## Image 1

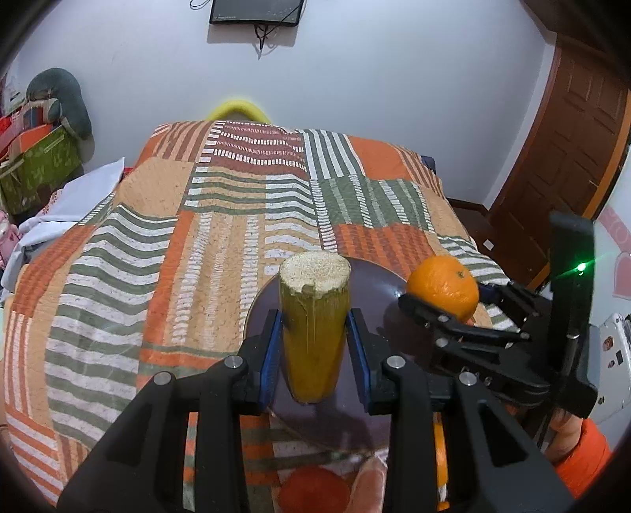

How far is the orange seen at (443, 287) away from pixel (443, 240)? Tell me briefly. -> About 10.4 inches, straight-line.
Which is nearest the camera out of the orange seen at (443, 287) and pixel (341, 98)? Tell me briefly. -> Going with the orange seen at (443, 287).
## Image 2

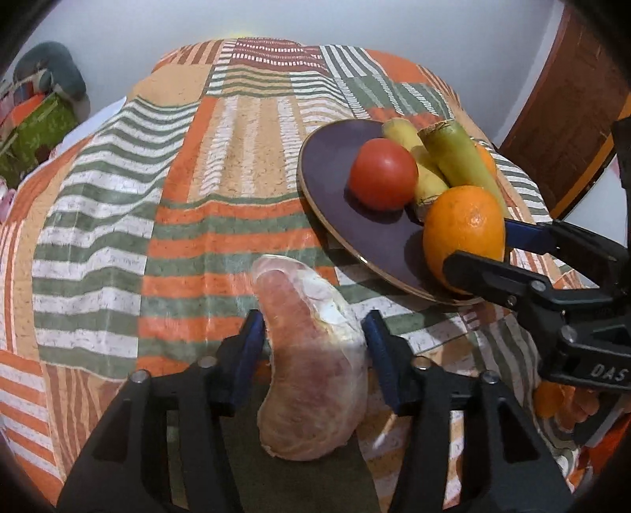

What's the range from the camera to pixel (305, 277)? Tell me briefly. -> Close to 4.6 inches.
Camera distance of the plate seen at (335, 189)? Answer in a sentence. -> The camera is 6.3 inches from the plate seen at (335, 189).
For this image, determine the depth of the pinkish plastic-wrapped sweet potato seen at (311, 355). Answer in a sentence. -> It's 3.8 inches away.
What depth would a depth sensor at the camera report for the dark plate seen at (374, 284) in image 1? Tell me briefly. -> Roughly 9.9 inches.
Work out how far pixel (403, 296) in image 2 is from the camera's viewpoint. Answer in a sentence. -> The camera is 5.4 inches from pixel (403, 296) in image 2.
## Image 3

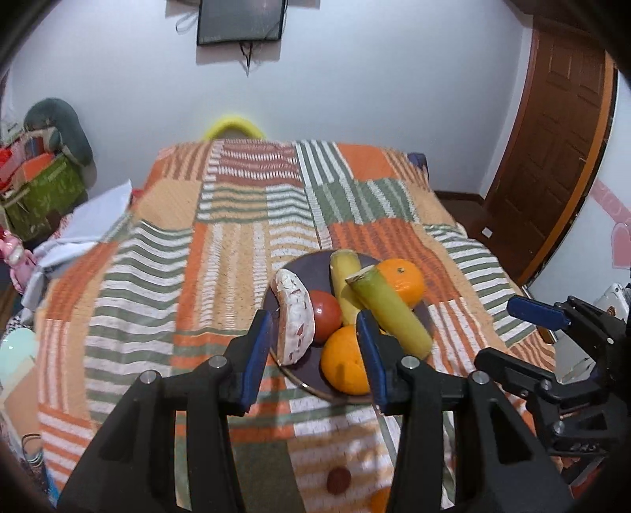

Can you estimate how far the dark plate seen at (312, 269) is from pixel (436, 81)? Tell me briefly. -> approx 61.0 inches
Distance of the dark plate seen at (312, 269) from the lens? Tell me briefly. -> 11.6 inches or so.
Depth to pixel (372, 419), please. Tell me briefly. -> Maybe 7.1 inches.
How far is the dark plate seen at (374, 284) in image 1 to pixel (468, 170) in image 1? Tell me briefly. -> Looks like 72.4 inches.
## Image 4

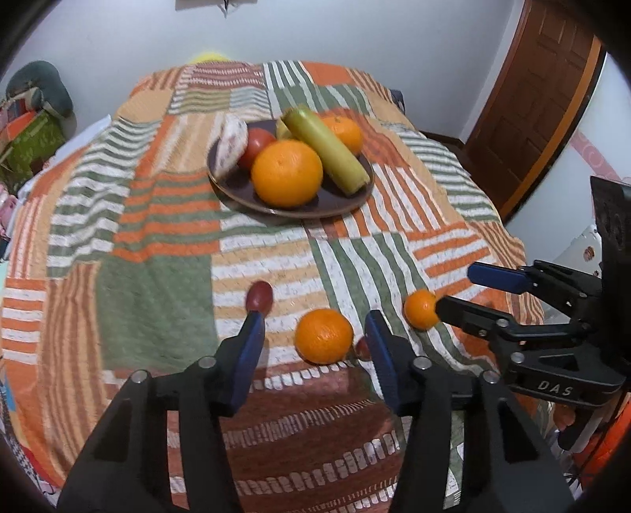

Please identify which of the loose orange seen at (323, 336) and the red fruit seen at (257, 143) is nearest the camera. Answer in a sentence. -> The loose orange sits closer.
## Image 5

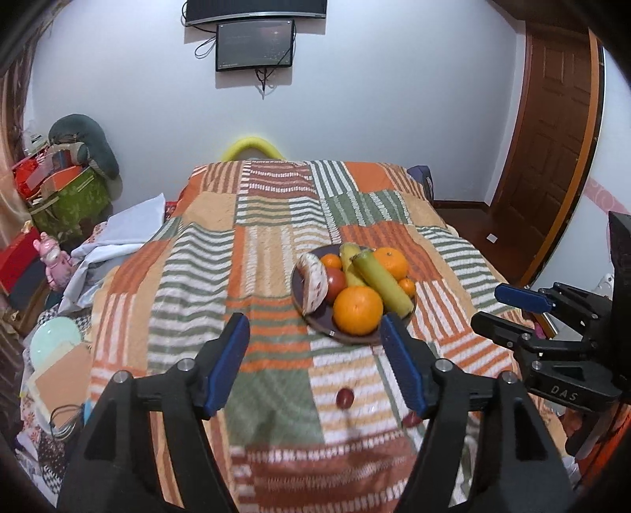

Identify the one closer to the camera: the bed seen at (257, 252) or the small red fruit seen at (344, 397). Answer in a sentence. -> The small red fruit is nearer the lens.
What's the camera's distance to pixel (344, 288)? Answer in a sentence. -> Pixel (344, 288) sits about 13.2 inches away.
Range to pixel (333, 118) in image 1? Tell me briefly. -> 44.8 inches.
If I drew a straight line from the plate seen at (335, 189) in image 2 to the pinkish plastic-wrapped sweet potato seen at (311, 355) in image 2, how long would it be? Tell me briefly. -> Around 4.3 inches.
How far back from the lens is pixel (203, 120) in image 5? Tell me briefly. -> Roughly 42.8 inches from the viewpoint.
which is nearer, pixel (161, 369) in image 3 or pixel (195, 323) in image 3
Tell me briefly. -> Closer: pixel (161, 369) in image 3
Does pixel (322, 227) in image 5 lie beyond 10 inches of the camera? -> Yes.
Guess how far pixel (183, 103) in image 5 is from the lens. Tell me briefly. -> 38.8 inches from the camera.
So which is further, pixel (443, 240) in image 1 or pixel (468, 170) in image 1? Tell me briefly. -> pixel (468, 170) in image 1
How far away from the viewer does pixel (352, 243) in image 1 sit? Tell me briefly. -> About 12.4 inches from the camera.
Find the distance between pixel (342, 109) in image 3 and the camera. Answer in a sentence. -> It's 45.7 inches away.
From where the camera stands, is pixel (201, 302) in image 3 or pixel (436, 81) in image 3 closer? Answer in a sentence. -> Pixel (201, 302) in image 3 is closer.
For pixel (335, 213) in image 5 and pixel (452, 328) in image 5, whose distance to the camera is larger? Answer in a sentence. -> The farther one is pixel (335, 213) in image 5.
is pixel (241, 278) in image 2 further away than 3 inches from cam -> Yes.
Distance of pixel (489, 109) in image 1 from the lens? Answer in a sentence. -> Pixel (489, 109) in image 1 sits about 44.8 inches away.
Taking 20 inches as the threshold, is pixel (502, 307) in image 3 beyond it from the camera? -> No.
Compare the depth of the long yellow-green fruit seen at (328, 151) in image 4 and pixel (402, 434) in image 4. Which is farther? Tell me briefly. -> the long yellow-green fruit seen at (328, 151) in image 4
